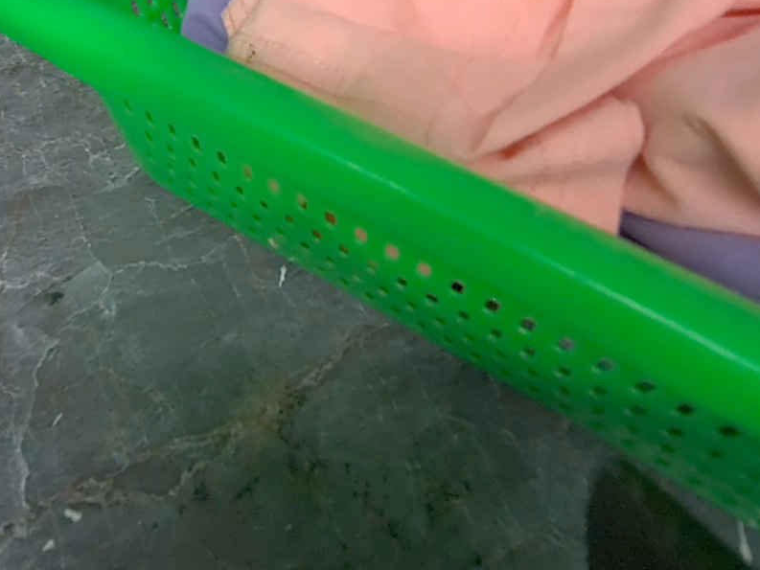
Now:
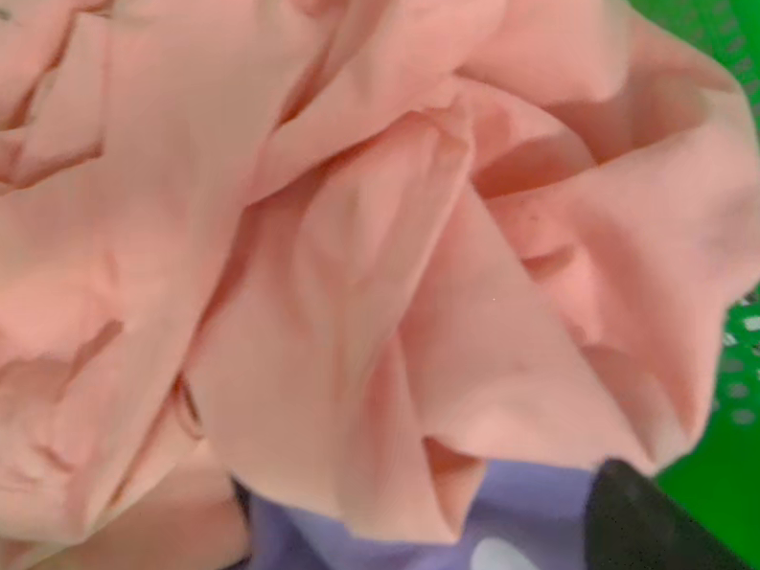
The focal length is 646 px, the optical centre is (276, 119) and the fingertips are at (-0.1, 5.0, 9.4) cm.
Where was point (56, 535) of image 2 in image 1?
[450, 139]
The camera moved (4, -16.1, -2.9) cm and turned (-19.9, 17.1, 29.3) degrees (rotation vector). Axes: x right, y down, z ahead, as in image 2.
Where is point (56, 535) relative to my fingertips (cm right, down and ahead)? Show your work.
Same point in image 1: (450, 139)
Lens distortion: small
With the camera's turn undone = (450, 139) rotated by (19.9, -17.1, -29.3) degrees = (193, -124)
Shift in y = -124 - 535 = -659 px
Pixels from centre = -124 - 119 = -243 px
Depth = (focal length * move down - pixels from centre * move ahead) / shift = (646 * (-16.1) - (-243) * (-2.9)) / (-659) = (-10400.6 - 704.7) / (-659) = -11105.3 / (-659) = 16.9 cm
Right of the camera ≈ -5.7 cm
Down from the camera ≈ 10.2 cm
From the fingertips = (right, down, depth) - fingertips = (-5.7, 10.2, 16.9) - (-0.1, 5.0, 9.4) = (-5.6, 5.2, 7.5) cm
Between the fingers? no
